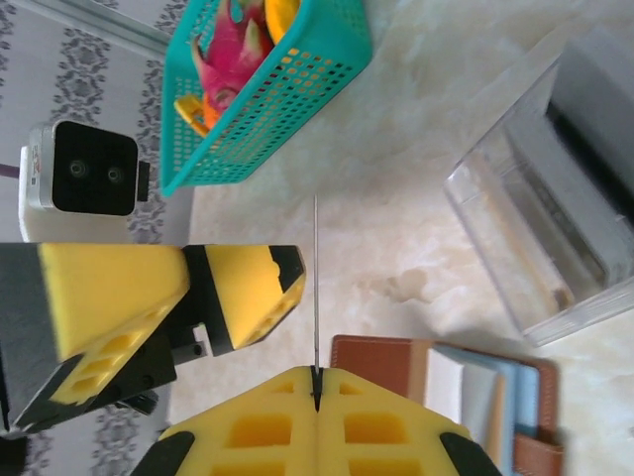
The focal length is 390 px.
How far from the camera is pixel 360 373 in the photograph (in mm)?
263

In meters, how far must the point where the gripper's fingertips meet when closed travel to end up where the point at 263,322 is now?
0.11

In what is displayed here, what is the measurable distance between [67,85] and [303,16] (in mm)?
561

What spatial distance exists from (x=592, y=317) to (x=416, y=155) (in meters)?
0.17

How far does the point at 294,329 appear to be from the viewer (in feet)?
1.40

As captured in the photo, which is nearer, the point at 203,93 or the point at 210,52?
the point at 210,52

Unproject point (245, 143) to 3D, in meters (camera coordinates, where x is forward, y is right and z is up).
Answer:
(0.450, -0.083, 0.114)

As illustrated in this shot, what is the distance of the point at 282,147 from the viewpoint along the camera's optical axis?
1.623 feet

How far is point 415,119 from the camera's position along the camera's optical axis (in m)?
0.33

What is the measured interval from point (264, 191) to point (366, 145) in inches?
7.47

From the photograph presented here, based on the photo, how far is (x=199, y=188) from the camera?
71.0cm

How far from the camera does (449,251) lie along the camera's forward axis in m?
0.29

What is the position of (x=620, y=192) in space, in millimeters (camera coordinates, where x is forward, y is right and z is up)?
(157, 124, 20)

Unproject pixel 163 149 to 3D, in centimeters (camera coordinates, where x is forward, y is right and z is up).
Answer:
(54.9, -21.7, 13.1)

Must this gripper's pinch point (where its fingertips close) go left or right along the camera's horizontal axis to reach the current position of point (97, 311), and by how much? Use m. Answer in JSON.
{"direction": "left", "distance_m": 0.063}

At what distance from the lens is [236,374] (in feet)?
1.70

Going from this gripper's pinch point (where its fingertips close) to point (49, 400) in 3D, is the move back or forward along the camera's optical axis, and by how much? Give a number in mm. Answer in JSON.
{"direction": "forward", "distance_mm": 25}

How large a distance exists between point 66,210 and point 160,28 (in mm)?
657

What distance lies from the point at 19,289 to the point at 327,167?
0.33 meters

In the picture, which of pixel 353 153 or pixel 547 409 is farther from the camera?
pixel 353 153

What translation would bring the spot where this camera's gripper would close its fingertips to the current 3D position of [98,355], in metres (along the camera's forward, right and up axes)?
(0.023, -0.066, 0.001)

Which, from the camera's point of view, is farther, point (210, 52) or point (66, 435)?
point (66, 435)

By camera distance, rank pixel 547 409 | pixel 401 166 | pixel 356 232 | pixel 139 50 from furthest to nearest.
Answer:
pixel 139 50 > pixel 356 232 > pixel 401 166 > pixel 547 409

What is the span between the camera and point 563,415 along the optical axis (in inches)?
8.48

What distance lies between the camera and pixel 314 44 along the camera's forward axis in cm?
32.4

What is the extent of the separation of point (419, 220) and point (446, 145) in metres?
0.06

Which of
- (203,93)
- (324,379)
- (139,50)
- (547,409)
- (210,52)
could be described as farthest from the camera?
(139,50)
